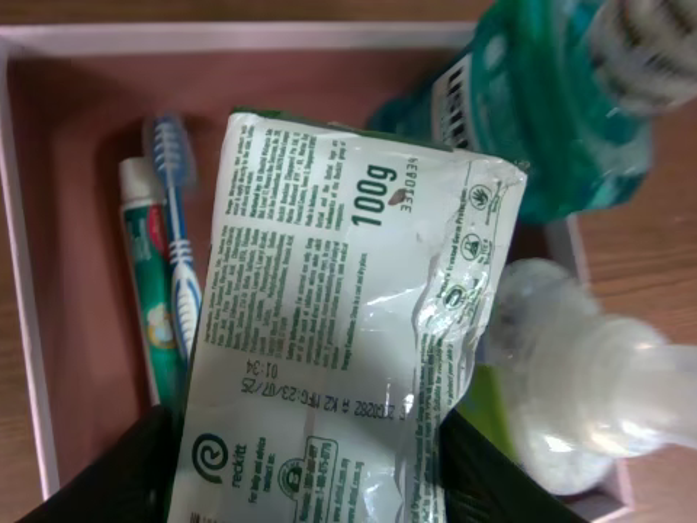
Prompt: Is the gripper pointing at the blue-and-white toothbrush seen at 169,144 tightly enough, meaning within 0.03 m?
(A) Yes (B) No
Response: B

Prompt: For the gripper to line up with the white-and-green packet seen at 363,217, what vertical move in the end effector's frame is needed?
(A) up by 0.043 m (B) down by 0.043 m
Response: A

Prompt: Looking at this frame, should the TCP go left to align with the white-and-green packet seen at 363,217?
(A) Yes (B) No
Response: B

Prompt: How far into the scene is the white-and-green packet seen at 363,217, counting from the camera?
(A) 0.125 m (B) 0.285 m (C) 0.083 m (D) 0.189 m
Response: C

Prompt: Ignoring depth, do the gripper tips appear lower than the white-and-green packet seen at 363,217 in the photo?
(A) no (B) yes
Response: B

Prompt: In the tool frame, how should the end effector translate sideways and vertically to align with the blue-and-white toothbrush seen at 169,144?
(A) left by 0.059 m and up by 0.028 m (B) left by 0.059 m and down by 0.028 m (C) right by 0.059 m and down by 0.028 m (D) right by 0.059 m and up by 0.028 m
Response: A

